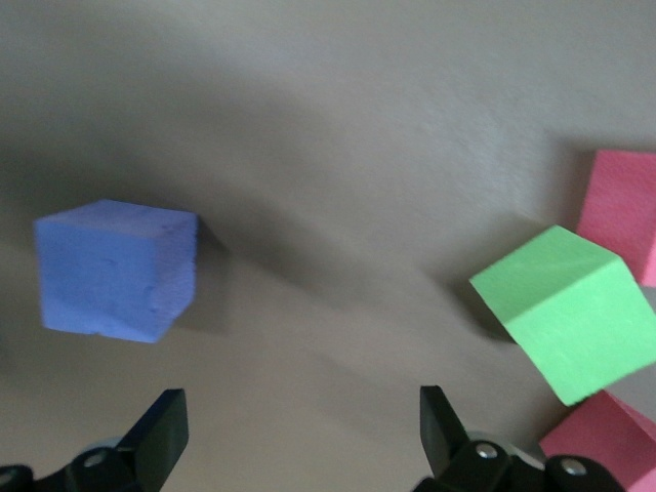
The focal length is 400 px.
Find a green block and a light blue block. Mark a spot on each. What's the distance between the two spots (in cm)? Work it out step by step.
Green block: at (564, 294), depth ~ 18.6 cm
Light blue block: at (117, 271), depth ~ 19.3 cm
Difference in the image plane ~ 21.5 cm
Depth difference = 19.3 - 18.6 = 0.7 cm
Total distance = sqrt(difference in the image plane**2 + depth difference**2) = sqrt(21.5**2 + 0.7**2) = 21.5 cm
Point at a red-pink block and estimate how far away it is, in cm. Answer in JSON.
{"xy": [607, 431], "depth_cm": 24.5}
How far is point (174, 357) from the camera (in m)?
0.274
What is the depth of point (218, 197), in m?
0.241
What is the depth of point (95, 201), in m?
0.246
